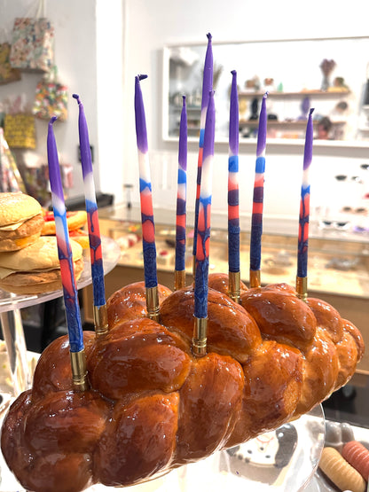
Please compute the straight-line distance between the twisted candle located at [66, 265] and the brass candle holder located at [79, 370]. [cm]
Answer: My estimate is 7.4 centimetres.
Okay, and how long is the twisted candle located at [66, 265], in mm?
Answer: It measures roughly 167 millimetres.
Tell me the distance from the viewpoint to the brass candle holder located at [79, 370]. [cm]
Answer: 35.9 centimetres, roughly.
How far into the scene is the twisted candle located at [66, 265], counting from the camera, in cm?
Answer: It's roughly 33.6 centimetres from the lens.
